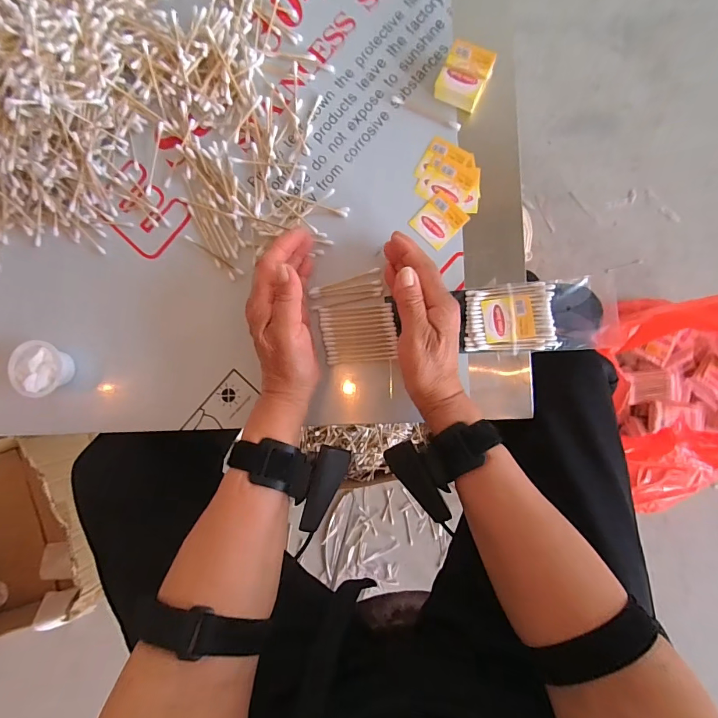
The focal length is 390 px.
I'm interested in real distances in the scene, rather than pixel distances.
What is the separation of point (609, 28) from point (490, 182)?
77.4cm

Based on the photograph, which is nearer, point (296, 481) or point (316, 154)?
point (296, 481)

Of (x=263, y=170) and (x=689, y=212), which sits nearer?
(x=263, y=170)

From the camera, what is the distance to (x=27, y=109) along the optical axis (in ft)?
1.129

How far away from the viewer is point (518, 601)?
0.846 feet

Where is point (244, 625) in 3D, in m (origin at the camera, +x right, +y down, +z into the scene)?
(-0.076, 0.178, 0.260)

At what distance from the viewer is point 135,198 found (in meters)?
0.400

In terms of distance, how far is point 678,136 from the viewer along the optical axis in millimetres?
788

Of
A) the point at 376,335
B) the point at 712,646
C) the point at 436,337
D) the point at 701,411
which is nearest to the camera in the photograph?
the point at 436,337

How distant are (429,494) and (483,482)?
5.4 cm

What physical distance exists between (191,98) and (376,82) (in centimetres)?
18.0

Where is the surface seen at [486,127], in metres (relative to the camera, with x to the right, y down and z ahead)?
(0.120, -0.219, 0.369)

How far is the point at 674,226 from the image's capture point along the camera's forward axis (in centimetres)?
79.3

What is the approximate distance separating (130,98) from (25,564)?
1.023m

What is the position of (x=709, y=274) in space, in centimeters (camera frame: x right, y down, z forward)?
(70.3, -16.9, 78.2)

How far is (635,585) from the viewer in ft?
1.028

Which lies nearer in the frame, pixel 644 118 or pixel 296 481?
pixel 296 481

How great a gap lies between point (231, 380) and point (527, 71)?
33.93 inches

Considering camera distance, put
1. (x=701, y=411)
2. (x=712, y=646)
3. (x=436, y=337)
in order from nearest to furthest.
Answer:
(x=436, y=337), (x=701, y=411), (x=712, y=646)

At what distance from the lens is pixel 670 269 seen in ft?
2.585

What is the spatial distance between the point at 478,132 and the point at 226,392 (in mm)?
350

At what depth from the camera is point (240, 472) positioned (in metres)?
0.295

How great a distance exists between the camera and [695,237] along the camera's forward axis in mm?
785
